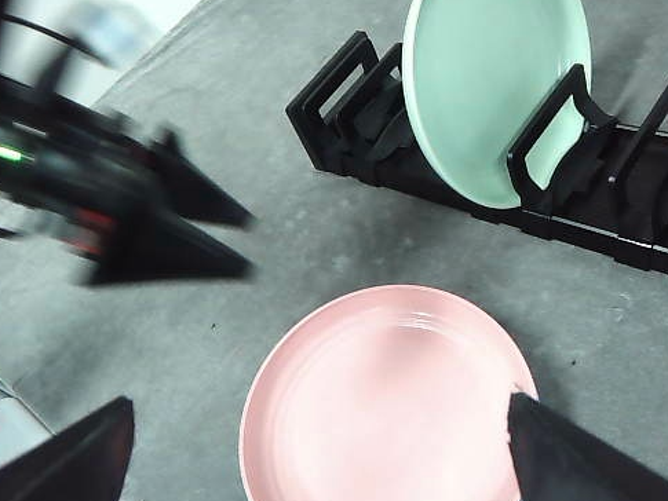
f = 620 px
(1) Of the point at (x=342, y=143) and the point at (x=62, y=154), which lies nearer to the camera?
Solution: the point at (x=62, y=154)
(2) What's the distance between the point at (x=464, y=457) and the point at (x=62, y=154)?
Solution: 292 mm
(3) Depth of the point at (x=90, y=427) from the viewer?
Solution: 105 mm
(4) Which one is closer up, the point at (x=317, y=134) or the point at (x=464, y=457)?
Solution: the point at (x=464, y=457)
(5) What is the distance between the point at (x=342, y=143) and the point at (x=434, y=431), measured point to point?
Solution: 291 mm
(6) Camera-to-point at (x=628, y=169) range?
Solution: 417 mm
